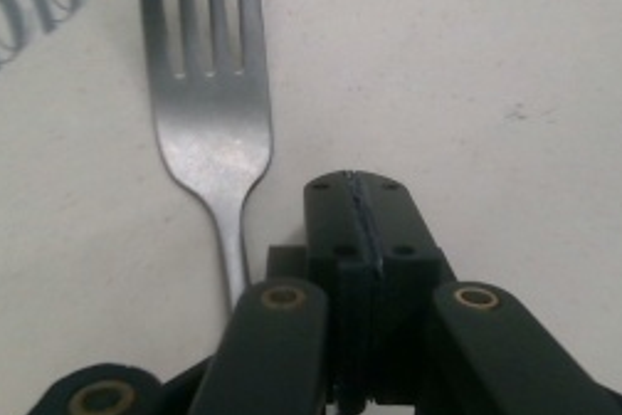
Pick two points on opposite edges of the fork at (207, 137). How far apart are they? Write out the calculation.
Actual size ~ 2.3 cm
Edge pixels: (160, 143), (273, 131)
Apparent size = sqrt((273 - 160)**2 + (143 - 131)**2) = 114 px
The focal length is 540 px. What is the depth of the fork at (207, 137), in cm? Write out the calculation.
Depth = focal length * actual size / apparent size = 540 * 2.3 / 114 = 10.9 cm
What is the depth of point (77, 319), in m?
0.10
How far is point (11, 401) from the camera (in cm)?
10.1
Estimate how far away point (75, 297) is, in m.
0.10
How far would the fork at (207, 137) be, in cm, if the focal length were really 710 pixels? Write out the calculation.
Depth = focal length * actual size / apparent size = 710 * 2.3 / 114 = 14.3 cm
